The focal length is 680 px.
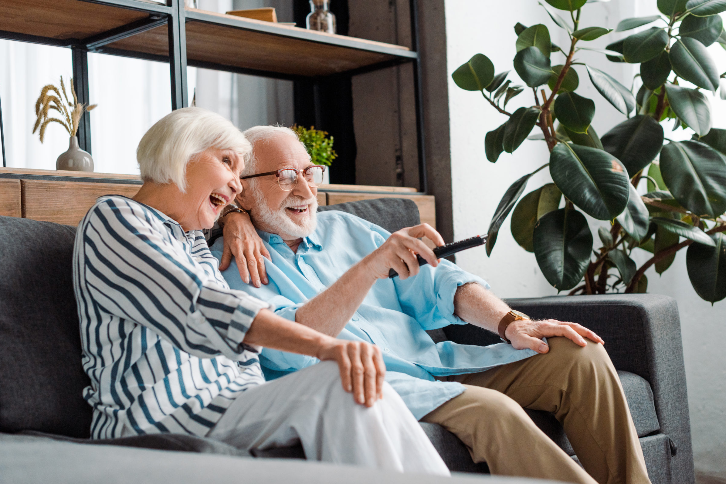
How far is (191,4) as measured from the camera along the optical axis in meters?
2.19

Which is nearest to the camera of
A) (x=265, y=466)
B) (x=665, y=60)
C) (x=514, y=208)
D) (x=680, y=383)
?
(x=265, y=466)

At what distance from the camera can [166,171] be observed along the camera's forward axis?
4.38ft

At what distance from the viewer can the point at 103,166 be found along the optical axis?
8.34 feet

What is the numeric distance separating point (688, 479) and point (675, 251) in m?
0.87

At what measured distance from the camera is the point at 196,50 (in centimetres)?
246

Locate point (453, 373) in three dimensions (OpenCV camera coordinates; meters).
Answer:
(0.21, 0.31, 1.60)

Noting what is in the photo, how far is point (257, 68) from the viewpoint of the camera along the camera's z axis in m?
2.75

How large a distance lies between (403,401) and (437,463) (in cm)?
27

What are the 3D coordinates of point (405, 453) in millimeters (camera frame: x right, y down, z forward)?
(64, 320, 1028)

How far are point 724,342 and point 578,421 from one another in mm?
1439

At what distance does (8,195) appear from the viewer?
5.34 feet

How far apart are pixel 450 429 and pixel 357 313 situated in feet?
1.54

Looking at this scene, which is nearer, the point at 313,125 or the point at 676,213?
the point at 676,213

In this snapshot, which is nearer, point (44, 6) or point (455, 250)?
point (455, 250)

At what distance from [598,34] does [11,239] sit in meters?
1.69

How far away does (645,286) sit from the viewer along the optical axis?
251 cm

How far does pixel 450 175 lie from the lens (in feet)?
8.52

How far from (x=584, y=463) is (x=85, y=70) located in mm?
1886

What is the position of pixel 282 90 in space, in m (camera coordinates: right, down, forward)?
(-0.34, -0.65, 2.92)

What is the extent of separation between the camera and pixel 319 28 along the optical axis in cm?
250

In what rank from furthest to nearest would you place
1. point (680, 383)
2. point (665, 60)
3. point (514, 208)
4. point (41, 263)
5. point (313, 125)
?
point (313, 125), point (514, 208), point (665, 60), point (680, 383), point (41, 263)

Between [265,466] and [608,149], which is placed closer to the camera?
[265,466]
